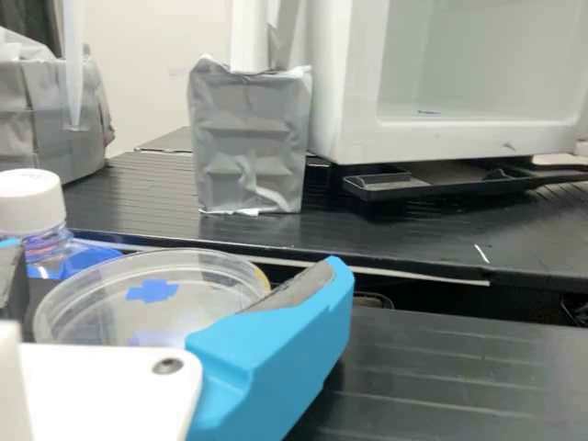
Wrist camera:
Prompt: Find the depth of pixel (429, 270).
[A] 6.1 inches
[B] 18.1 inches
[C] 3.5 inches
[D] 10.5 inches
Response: D

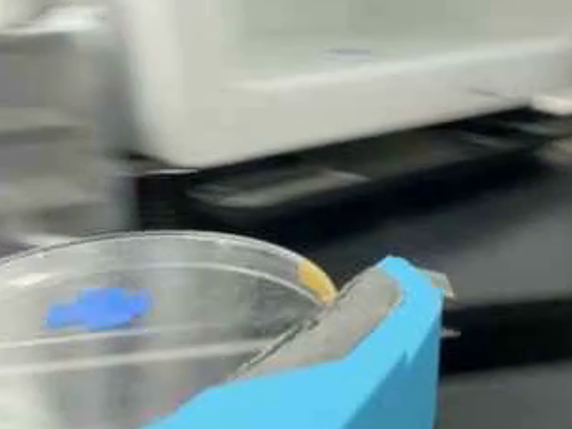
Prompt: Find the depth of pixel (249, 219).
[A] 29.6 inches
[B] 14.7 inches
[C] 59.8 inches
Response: B

